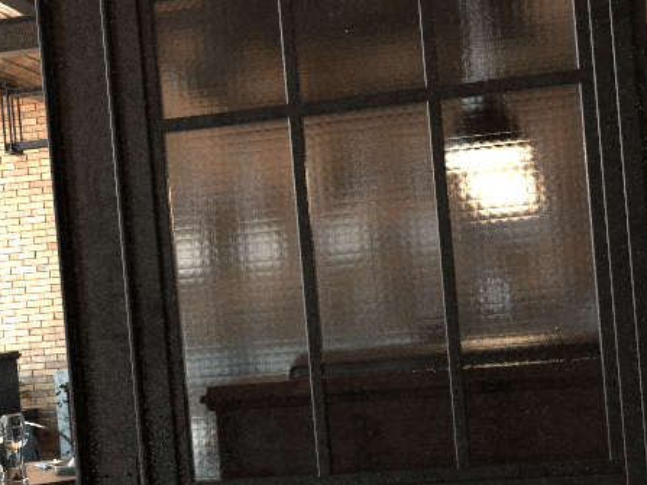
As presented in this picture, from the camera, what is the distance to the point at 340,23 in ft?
9.52

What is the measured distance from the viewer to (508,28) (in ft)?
9.32

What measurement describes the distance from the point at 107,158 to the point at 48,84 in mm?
220

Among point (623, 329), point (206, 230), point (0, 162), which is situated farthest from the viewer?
point (0, 162)

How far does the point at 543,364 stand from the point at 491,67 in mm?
655

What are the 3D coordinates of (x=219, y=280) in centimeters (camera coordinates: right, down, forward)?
(-24, 9, 293)

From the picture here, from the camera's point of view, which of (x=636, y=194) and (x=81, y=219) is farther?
(x=81, y=219)

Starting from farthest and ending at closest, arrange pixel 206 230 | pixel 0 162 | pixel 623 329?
pixel 0 162, pixel 206 230, pixel 623 329

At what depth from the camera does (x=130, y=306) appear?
9.58 ft

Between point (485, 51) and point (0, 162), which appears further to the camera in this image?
point (0, 162)

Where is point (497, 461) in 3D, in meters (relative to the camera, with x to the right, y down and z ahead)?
(0.38, 0.48, 2.82)

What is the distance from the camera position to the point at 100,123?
9.78 ft

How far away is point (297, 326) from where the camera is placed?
9.51 ft

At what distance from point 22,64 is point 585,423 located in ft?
30.4

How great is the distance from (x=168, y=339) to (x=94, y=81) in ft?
2.05

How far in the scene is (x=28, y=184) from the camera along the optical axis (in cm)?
1319

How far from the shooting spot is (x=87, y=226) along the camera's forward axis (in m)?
2.98

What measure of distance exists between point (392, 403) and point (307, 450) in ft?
0.73

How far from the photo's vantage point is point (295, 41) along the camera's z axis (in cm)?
292

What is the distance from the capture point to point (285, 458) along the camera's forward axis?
9.49 ft

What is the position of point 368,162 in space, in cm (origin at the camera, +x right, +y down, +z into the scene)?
(10, -18, 288)

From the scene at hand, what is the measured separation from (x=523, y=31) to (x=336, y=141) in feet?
1.53
